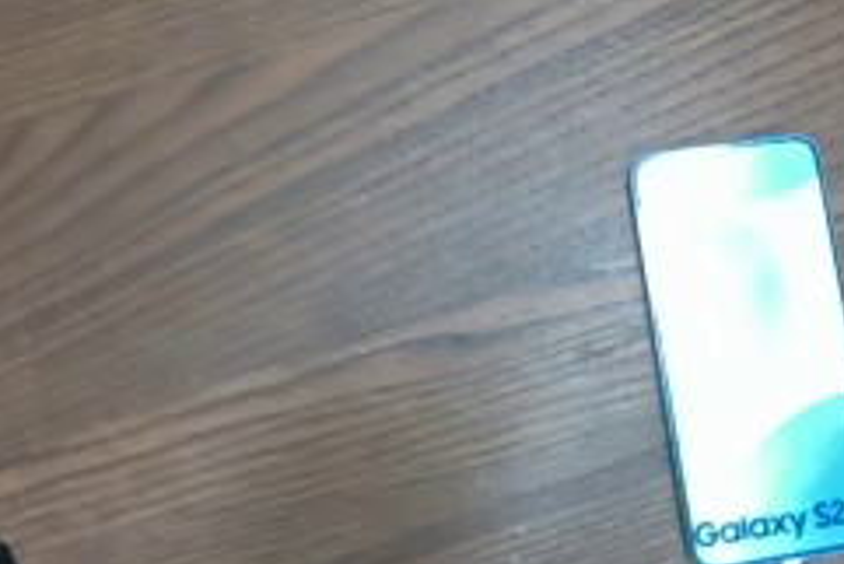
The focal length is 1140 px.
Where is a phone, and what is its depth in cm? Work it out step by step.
Pixel: (775, 464)
Edges: (724, 145), (790, 557)
Apparent span = sqrt((790 - 724)^2 + (557 - 145)^2) = 417 px
Actual span ≈ 15.7 cm
Depth = focal length * actual span / apparent span = 1140 * 15.7 / 417 = 42.9 cm
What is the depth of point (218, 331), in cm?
42.6
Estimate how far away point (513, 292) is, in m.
0.438
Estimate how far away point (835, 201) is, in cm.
45.5
